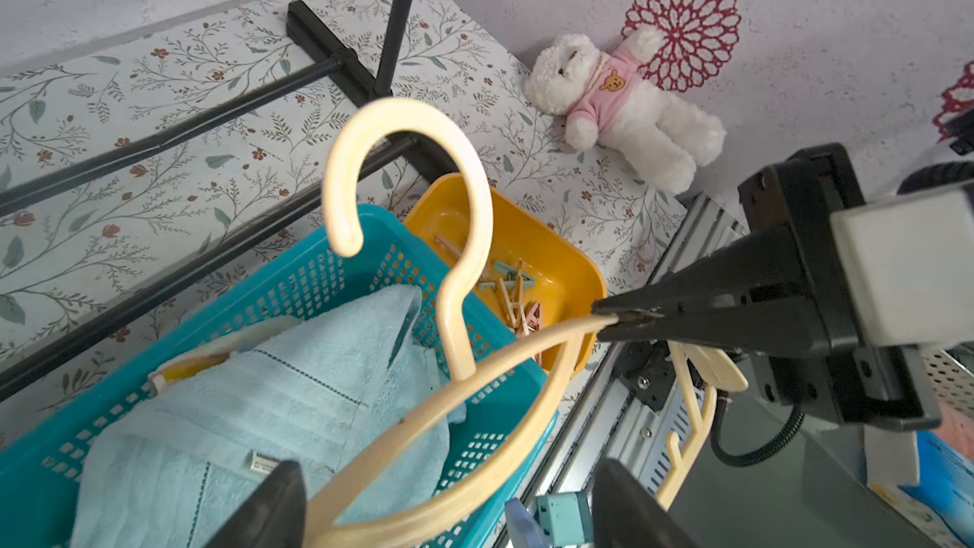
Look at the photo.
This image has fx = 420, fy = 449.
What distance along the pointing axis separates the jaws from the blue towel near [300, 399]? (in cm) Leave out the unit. 16.1
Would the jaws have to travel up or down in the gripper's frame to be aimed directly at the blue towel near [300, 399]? down
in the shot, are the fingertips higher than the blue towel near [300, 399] no
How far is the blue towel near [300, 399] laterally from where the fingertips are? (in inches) left by 4.3
